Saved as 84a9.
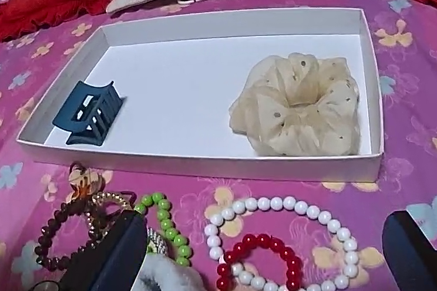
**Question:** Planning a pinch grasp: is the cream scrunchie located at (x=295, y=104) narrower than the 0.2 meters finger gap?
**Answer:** Yes

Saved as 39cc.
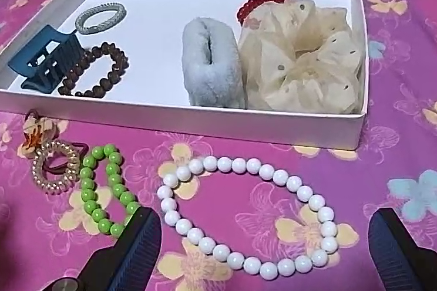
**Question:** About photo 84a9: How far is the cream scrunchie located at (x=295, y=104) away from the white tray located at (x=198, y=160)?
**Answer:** About 0.090 meters

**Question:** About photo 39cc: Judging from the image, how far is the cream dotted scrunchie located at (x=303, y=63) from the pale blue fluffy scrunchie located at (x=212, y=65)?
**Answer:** About 0.063 meters

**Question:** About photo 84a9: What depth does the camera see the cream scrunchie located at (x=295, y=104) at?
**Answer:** About 0.292 meters

